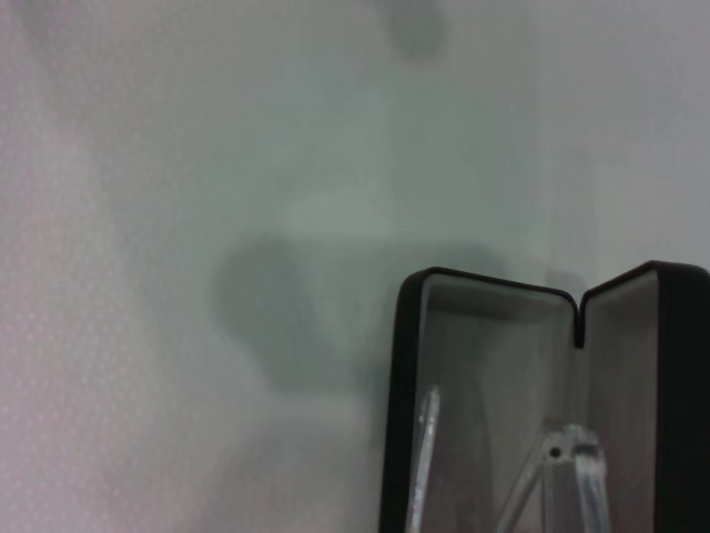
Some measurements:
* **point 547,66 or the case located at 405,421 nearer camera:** case located at 405,421
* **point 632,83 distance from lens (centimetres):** 29.9
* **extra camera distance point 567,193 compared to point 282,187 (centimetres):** 5.2
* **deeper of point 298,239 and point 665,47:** point 665,47
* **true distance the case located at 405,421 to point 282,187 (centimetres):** 8.6
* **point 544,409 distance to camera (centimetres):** 24.4
